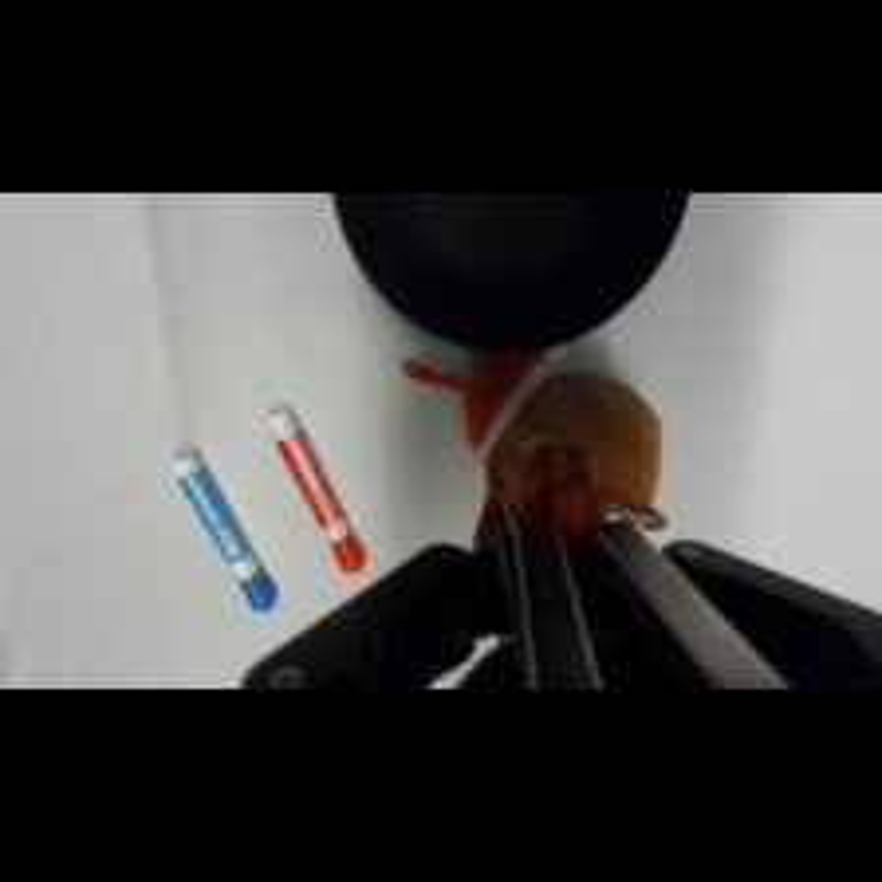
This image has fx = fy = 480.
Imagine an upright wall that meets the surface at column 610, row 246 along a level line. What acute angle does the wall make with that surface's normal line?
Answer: Around 62 degrees
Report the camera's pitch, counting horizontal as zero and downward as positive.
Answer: Around 77 degrees
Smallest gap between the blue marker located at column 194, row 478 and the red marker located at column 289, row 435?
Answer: Around 53 mm
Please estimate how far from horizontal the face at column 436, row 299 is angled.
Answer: Around 64 degrees
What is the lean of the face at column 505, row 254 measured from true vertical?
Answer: Around 89 degrees
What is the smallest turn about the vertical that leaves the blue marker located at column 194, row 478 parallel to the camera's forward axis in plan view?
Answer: Around 25 degrees
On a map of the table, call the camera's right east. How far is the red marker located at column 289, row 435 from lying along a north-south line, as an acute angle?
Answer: Around 25 degrees
